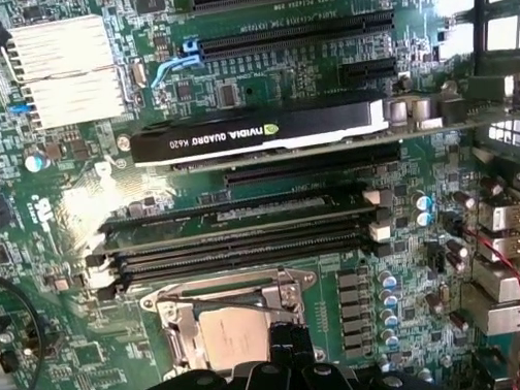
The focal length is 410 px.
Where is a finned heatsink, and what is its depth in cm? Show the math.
Position in the image: (63, 63)
Edge pixels: (55, 22), (73, 122)
Apparent size = √((73 − 55)² + (122 − 22)²) = 102 px
True size ≈ 4.3 cm
Depth = focal length × true size ÷ apparent size = 410 × 4.3 ÷ 102 = 17.3 cm
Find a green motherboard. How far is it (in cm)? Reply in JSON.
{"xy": [72, 223], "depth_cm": 21.7}
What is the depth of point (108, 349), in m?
0.25
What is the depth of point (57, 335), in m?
0.24
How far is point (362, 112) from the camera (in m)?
0.13
